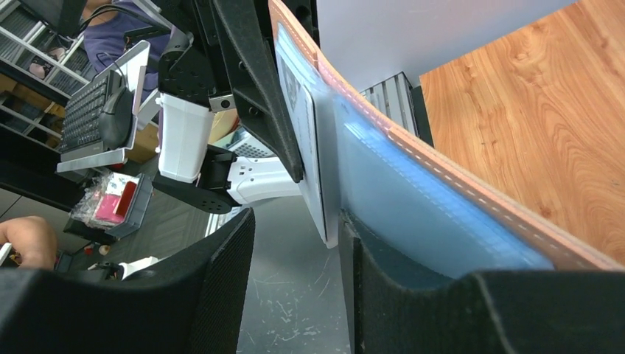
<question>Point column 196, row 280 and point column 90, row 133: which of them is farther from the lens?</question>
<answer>Point column 90, row 133, it's more distant.</answer>
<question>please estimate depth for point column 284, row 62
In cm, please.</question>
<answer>Close to 13.4 centimetres.</answer>
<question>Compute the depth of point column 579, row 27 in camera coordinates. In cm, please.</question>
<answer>Point column 579, row 27 sits about 48.5 centimetres away.</answer>
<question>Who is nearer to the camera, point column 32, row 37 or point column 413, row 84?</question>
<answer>Looks like point column 413, row 84.</answer>
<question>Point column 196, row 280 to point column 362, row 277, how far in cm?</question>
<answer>About 4.4 centimetres, straight-line.</answer>
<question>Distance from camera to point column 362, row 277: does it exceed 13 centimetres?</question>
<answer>nope</answer>
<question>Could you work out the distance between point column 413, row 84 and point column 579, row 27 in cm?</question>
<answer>Roughly 28.6 centimetres.</answer>
